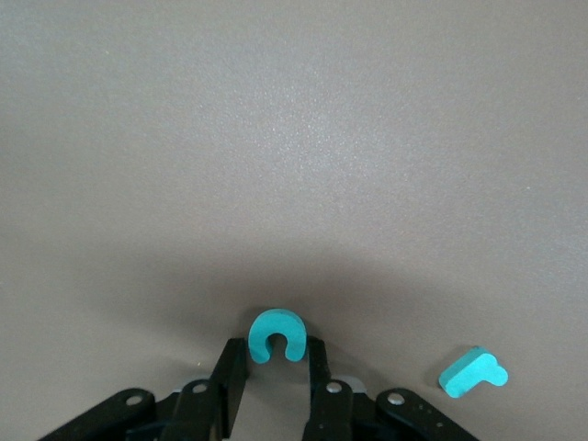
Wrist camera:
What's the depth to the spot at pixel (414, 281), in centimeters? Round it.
16 centimeters
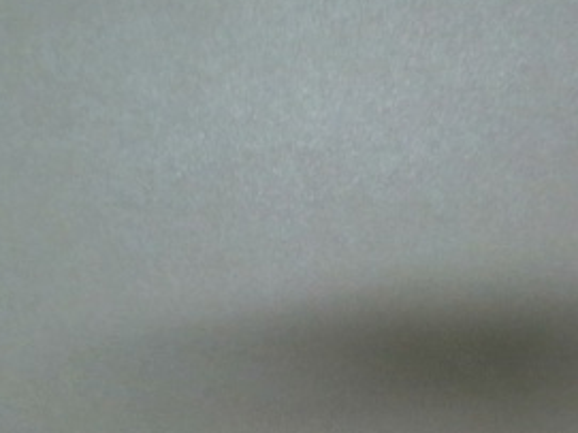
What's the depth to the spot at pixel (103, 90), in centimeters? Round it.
22 centimeters
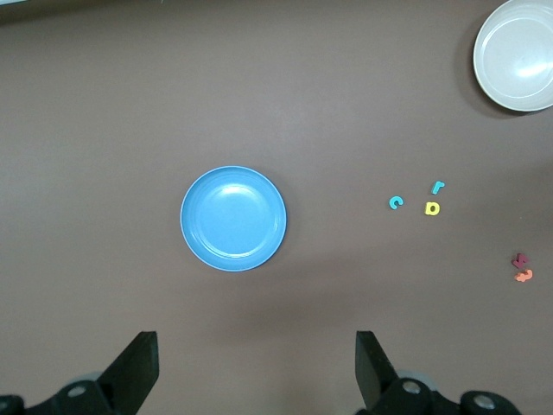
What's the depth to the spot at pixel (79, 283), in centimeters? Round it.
67 centimeters
